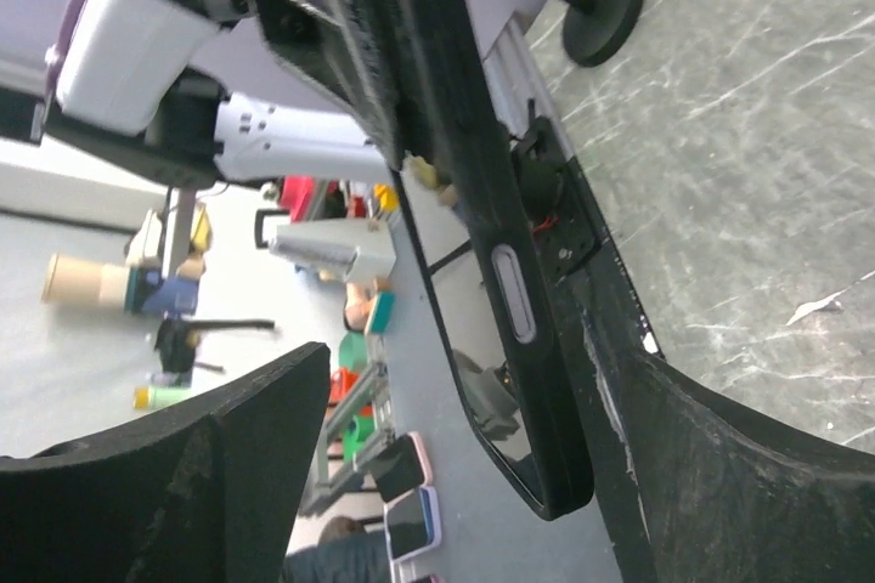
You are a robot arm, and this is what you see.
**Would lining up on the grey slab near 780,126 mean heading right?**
yes

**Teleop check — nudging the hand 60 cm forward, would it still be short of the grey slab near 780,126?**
no

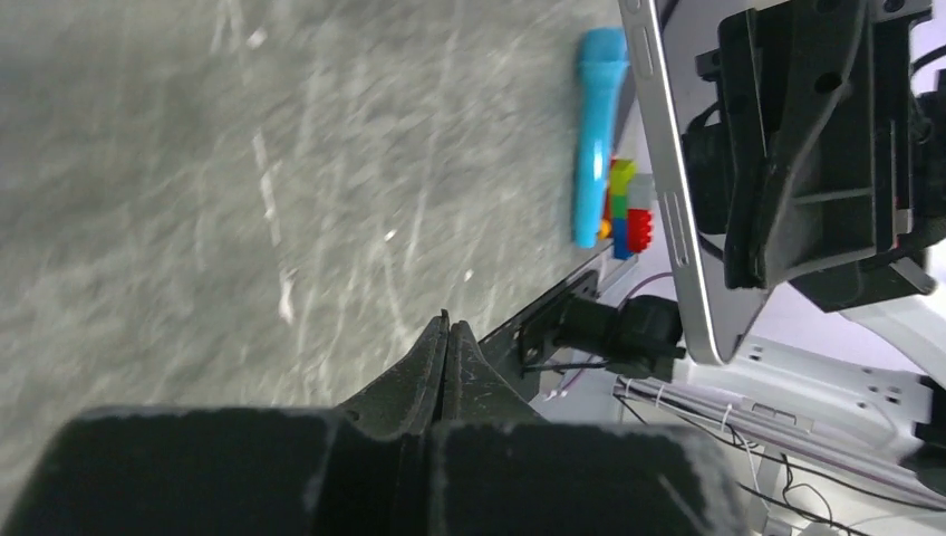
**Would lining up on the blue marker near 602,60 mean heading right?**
yes

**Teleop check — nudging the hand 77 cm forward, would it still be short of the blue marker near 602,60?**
no

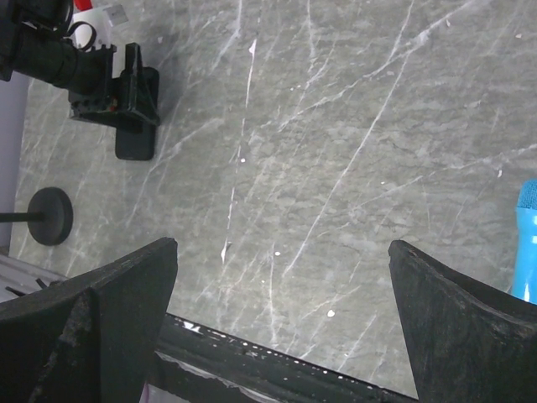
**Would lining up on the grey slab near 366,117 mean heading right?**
yes

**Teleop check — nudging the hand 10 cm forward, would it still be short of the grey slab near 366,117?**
yes

